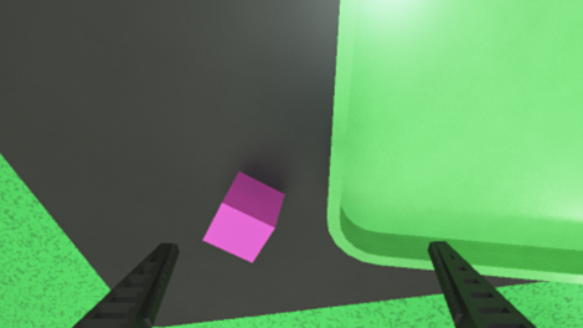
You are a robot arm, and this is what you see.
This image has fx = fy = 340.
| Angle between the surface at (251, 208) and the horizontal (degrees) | 89 |
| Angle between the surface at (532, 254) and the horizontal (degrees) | 90 |
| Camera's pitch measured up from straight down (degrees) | 32 |
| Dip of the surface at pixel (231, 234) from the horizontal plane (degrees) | 0 |
